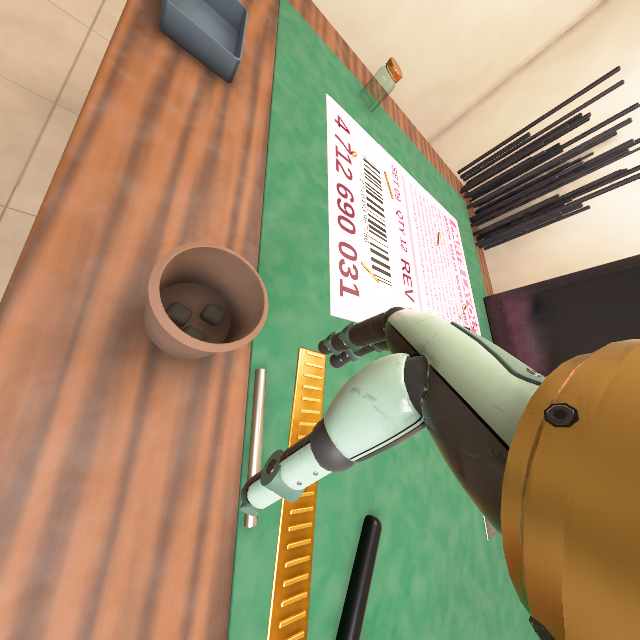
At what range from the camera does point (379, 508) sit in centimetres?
42.7

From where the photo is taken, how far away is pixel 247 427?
0.320 metres

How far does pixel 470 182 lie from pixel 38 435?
1.707 m

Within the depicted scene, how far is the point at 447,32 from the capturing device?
131.8 cm

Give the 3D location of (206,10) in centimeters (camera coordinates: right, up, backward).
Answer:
(-20.8, 56.8, -45.7)

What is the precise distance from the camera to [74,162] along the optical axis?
0.276 metres

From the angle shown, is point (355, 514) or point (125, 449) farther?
point (355, 514)

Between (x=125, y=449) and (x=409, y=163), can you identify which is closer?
(x=125, y=449)

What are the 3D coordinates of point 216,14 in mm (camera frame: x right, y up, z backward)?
(-195, 576, -469)

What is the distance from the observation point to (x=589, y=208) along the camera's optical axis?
104.2 cm

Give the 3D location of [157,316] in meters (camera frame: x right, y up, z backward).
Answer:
(-0.135, 0.003, -0.207)

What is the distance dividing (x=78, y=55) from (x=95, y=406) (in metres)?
1.506

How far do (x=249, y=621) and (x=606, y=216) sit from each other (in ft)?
5.619

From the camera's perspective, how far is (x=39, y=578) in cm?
19.6

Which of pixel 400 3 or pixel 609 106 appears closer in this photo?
pixel 609 106

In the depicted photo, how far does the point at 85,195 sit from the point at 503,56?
219.7cm

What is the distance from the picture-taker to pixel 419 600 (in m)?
0.434

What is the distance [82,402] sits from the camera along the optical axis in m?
0.235

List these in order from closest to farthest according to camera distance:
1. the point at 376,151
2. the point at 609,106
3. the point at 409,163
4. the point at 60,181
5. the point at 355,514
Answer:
the point at 60,181
the point at 355,514
the point at 376,151
the point at 409,163
the point at 609,106

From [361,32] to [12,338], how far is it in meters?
1.952

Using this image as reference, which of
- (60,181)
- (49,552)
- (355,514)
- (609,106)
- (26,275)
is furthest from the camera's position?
(609,106)

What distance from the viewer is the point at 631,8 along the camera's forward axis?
113.2 cm

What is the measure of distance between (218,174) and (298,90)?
37.3 cm
